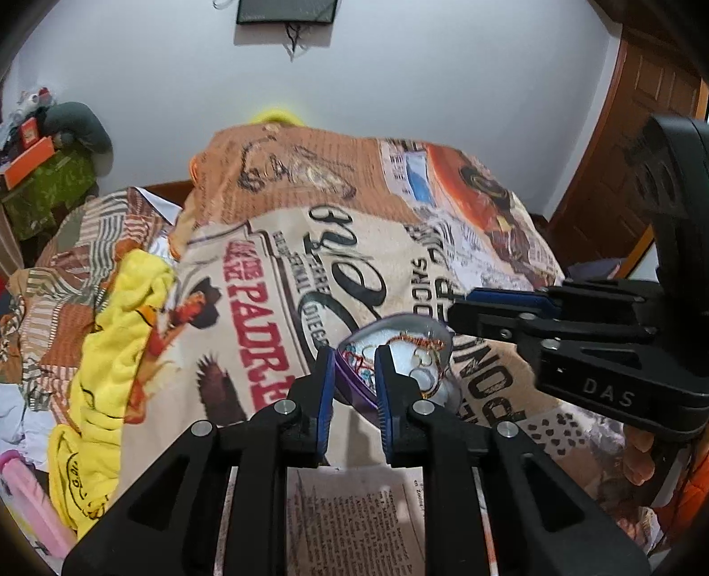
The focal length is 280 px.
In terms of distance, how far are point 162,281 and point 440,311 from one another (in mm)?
391

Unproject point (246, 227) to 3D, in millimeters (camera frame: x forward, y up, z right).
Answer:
(375, 88, -159)

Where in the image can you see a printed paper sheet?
(355, 526)

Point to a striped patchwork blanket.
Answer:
(64, 275)

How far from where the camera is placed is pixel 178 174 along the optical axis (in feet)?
3.66

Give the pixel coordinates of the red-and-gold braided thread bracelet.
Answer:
(418, 341)

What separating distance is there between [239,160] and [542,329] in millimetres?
488

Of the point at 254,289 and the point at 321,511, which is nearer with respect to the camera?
the point at 321,511

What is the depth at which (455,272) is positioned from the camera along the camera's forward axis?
0.35 metres

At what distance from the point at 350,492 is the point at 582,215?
88.62 inches

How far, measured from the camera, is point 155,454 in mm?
147

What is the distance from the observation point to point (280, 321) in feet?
0.76

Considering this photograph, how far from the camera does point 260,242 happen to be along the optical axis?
344mm

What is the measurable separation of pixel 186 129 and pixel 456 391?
1.43 meters

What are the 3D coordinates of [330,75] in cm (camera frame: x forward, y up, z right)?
(96.1, 94.8, -10.8)

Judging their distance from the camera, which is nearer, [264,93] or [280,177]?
[280,177]

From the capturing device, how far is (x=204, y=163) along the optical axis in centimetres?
42.4

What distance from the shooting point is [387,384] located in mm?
93

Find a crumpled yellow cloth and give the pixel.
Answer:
(113, 337)

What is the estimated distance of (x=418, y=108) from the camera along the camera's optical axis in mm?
1150

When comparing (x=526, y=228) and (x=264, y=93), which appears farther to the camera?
(x=264, y=93)
